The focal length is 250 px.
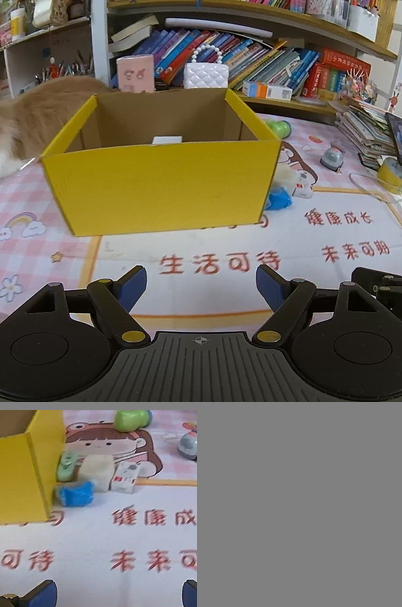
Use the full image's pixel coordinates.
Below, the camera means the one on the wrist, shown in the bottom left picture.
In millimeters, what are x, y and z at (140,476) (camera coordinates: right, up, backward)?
(61, 47, -358)

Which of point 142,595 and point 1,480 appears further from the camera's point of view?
point 1,480

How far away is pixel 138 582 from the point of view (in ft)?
0.764

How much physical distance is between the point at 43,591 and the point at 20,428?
38.9 cm

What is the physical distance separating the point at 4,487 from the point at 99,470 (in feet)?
0.412

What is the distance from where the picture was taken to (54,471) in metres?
0.329

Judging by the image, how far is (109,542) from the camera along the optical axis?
0.893 feet

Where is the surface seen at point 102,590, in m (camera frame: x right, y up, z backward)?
(0.003, -0.078, -0.230)

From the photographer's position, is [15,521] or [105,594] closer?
[105,594]

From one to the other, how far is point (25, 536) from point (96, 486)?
0.112 metres

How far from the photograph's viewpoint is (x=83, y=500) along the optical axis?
305 millimetres

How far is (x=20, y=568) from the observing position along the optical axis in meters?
0.254

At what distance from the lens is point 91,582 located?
23.7 cm

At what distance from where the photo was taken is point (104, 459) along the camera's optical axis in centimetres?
34.5

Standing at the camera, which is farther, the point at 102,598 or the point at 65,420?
the point at 65,420

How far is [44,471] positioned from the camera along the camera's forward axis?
278 millimetres

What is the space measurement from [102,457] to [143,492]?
0.076m
